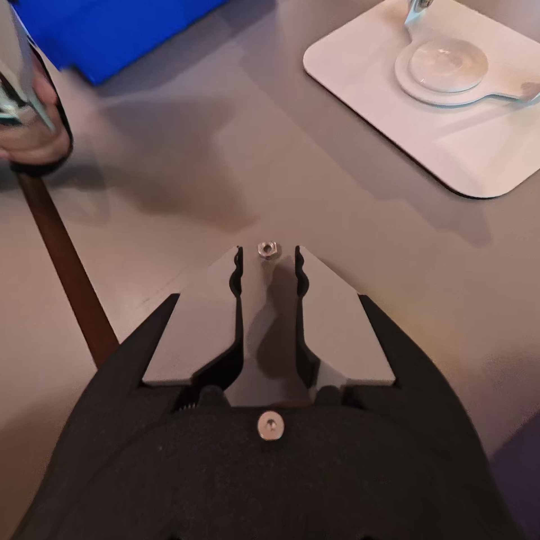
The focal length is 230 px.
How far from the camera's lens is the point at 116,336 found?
164 millimetres

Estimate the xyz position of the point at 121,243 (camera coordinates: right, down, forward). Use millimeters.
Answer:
(-124, -22, 188)

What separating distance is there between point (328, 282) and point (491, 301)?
129 millimetres

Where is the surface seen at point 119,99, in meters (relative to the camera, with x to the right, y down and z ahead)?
(-0.160, -0.181, 0.241)

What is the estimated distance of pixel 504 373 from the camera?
136 millimetres

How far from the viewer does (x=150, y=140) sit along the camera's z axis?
22.0 cm

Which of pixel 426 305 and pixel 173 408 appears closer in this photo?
pixel 173 408

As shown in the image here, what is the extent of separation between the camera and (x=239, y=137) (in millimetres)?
210

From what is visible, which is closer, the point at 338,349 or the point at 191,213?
the point at 338,349

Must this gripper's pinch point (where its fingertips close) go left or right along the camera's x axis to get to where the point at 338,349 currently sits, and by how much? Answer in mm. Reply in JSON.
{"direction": "right", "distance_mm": 22}

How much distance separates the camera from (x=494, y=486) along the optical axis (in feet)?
0.15

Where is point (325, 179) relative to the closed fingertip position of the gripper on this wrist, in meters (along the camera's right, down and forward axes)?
(0.046, -0.060, 0.035)

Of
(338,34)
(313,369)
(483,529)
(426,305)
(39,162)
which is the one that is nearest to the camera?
(483,529)

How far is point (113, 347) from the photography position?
16.3 centimetres

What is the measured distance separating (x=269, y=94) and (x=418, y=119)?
13.9 centimetres

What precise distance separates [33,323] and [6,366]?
0.03 meters

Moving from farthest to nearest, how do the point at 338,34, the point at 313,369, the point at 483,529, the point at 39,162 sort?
the point at 338,34 → the point at 39,162 → the point at 313,369 → the point at 483,529

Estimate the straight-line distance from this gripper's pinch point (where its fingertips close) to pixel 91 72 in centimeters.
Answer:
28.2

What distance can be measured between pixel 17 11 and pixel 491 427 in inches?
17.52

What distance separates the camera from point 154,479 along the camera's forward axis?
4.2 centimetres

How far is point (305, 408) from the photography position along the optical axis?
0.05 meters

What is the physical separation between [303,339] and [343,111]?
22.1cm

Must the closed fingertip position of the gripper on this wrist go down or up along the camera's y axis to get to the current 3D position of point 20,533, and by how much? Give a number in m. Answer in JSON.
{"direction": "down", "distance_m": 0.060}

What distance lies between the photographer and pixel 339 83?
21.3 cm

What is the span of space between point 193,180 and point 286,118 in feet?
0.34

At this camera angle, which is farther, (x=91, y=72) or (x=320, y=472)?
(x=91, y=72)

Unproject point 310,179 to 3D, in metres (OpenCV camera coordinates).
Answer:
(0.034, -0.076, 0.190)
